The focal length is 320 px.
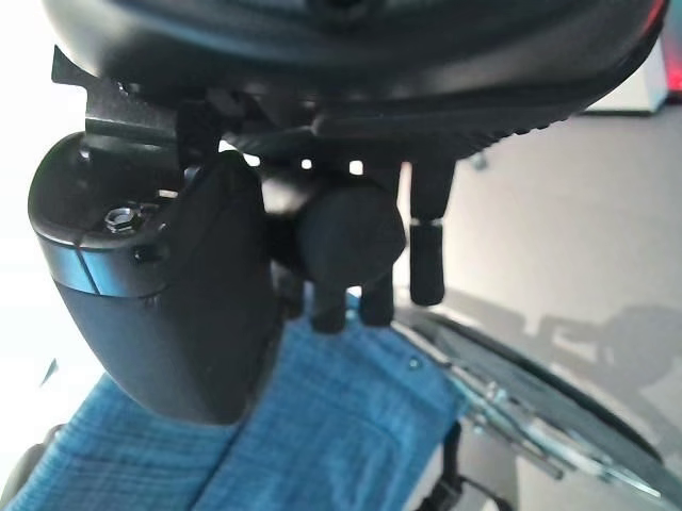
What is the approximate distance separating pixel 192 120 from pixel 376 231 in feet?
0.17

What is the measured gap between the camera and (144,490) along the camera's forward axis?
0.19m

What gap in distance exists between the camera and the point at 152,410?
3.15 inches

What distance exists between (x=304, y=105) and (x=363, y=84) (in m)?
0.01

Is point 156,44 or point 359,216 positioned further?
point 359,216

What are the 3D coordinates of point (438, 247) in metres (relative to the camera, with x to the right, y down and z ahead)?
(0.042, -0.007, 0.137)

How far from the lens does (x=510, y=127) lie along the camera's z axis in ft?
0.20

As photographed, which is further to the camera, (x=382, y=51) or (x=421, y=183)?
(x=421, y=183)

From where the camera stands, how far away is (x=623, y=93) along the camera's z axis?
848 mm

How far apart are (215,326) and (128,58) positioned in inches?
2.00

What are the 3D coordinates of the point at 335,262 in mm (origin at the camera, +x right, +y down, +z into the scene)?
(-1, 0, 87)

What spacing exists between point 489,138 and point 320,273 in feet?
0.17

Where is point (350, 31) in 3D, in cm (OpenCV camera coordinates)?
(0.1, -3.1, 4.3)

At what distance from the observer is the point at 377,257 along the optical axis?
9.2cm

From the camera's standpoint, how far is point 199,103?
0.06 meters

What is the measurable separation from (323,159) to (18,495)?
0.730 ft

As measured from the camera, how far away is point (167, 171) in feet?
0.20

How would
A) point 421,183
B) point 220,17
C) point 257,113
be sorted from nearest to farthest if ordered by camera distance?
point 220,17
point 257,113
point 421,183

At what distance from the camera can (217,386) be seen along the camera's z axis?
77 mm

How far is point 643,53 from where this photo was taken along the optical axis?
5.7 cm

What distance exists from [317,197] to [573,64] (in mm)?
56

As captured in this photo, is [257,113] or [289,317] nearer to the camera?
[257,113]

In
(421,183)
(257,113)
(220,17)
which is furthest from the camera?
(421,183)
